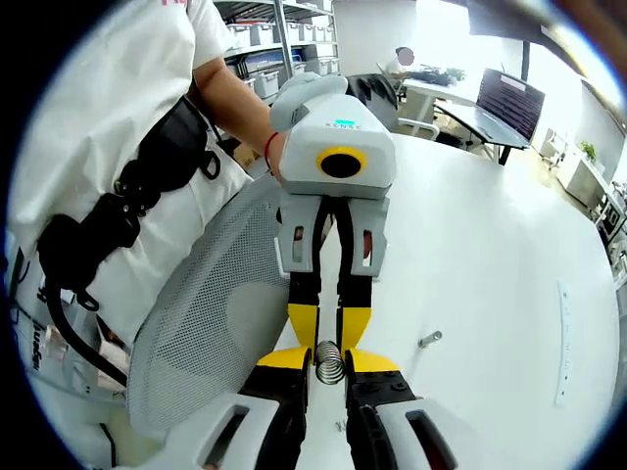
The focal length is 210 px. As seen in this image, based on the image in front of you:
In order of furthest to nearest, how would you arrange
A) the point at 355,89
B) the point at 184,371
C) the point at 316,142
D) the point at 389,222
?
the point at 355,89, the point at 389,222, the point at 184,371, the point at 316,142

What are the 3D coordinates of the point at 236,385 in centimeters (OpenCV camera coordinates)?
(-13.1, 20.4, 24.8)

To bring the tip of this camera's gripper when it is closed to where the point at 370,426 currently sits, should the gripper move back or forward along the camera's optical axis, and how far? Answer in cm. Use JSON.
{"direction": "back", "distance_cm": 8.0}

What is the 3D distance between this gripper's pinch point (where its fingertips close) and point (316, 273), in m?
0.050

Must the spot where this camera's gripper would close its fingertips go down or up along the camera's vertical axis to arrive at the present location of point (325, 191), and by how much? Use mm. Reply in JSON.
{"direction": "up", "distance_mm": 104}

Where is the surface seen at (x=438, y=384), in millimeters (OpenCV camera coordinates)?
(163, 189, 216)

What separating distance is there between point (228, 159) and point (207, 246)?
12.4cm

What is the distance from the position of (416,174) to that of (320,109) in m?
0.451

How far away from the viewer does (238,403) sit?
0.160 ft

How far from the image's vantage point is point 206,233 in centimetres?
24.0

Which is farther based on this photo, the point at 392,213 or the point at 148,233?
the point at 392,213

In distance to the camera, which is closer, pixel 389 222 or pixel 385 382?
pixel 385 382

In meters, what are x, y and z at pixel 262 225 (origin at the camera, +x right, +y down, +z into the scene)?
(-0.091, -0.038, 0.301)

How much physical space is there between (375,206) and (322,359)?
0.368ft

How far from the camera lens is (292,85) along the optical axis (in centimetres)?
9.9

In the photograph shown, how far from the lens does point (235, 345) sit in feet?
0.862

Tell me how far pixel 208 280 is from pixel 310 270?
17.7 centimetres

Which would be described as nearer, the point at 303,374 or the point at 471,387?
the point at 303,374

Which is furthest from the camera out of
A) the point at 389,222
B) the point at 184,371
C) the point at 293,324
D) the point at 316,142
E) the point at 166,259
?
the point at 389,222

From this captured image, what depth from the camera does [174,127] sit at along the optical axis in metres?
0.141

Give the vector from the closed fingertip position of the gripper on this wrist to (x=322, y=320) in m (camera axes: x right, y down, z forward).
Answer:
(-0.004, 0.041, 0.169)

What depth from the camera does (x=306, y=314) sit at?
0.441ft

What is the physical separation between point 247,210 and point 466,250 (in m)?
0.390

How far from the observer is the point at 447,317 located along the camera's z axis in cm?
26.9

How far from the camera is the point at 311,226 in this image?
148 mm

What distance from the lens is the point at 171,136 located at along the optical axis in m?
0.139
